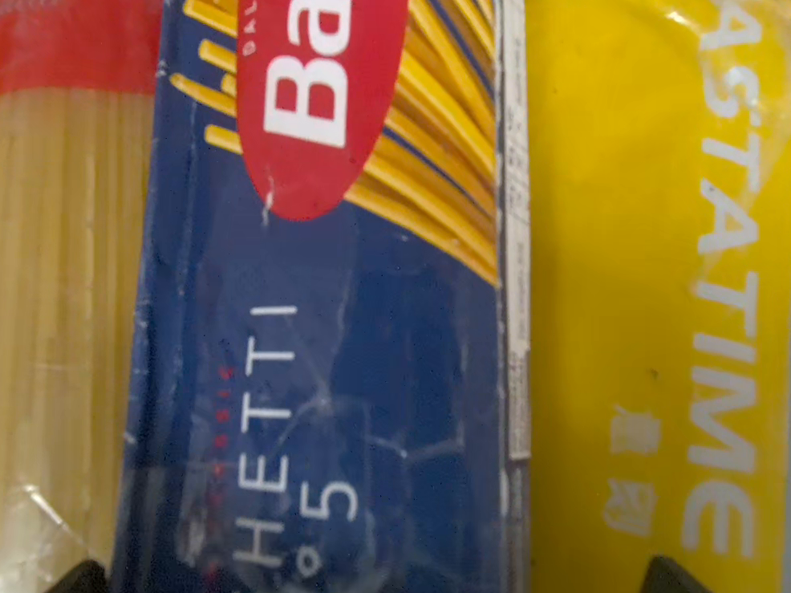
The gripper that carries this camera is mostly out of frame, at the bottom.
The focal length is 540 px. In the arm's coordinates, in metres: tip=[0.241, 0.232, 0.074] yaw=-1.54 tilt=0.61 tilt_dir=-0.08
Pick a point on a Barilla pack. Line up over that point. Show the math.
Barilla pack: at (326, 302)
Spot straight below the gripper: (370, 587)
Offset right in the image ≈ -0.008 m
Offset up in the image ≈ 0.045 m
Image right, in the arm's axes = (cos(yaw), sin(yaw)) = (cos(-1.54), sin(-1.54)) = (0.031, -1.000)
Image up, in the arm's axes = (-sin(yaw), cos(yaw)) = (1.000, 0.031)
Move = offset right × image right + offset up × image up = -0.008 × (0.031, -1.000) + 0.045 × (1.000, 0.031) = (0.045, 0.009) m
Goal = tip + move = (0.241, 0.232) + (0.045, 0.009) = (0.286, 0.241) m
Length of the move = √(0.045² + 0.009²) = 0.046 m
Lined up before the move (within 0.02 m)? 0.046 ≥ 0.02, so no
